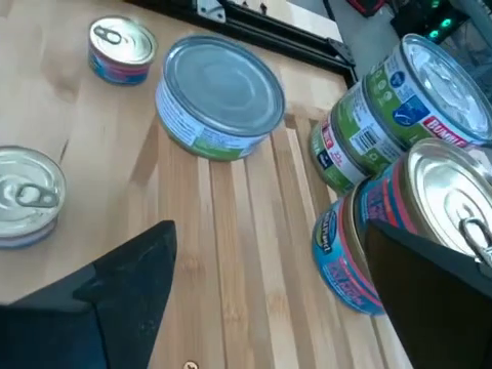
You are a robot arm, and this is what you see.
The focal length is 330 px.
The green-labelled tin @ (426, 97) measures 71 mm across.
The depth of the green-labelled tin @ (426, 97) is 186 mm.
